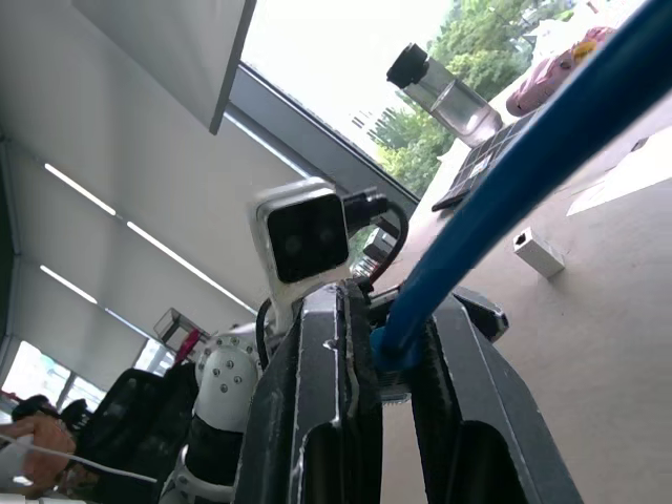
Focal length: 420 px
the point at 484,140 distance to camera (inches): 26.2
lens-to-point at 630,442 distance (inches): 6.8
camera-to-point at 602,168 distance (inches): 13.2
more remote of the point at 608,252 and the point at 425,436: point at 608,252
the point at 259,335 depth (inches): 10.4
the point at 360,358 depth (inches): 2.6
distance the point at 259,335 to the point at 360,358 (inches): 8.1
